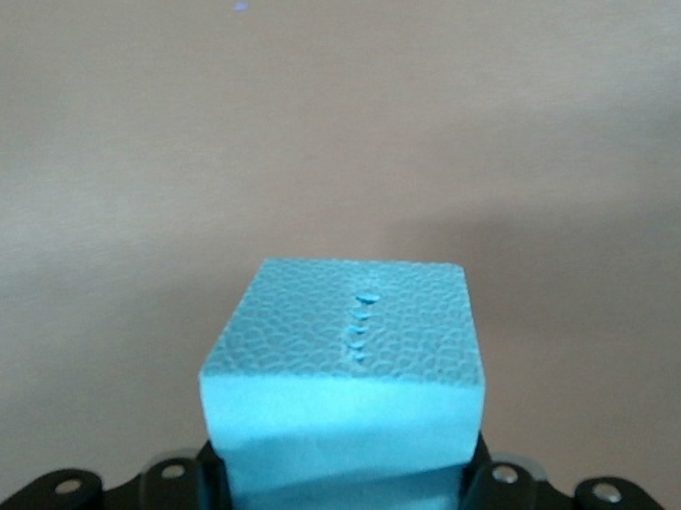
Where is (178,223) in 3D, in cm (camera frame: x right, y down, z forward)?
(-7.9, -1.6, 27.4)

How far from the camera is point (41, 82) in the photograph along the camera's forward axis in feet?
0.878

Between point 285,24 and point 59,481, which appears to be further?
point 285,24

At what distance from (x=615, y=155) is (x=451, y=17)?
105 millimetres

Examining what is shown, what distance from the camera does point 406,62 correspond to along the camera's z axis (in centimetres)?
25.7

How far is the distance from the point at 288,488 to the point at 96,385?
0.198 m

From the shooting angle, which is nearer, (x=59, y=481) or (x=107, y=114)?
(x=59, y=481)

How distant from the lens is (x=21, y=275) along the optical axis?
0.282m

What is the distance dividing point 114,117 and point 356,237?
0.129m

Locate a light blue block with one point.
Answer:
[343, 383]

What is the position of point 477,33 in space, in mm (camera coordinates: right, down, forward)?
(66, -107, 253)

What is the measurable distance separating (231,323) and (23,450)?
0.756ft

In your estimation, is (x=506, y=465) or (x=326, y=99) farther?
(x=326, y=99)

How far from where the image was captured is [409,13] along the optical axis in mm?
254

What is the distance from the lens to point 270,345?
12.1 cm

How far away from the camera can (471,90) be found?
25.7cm

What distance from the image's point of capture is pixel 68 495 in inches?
4.36

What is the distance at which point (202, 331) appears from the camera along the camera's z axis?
28.2 centimetres
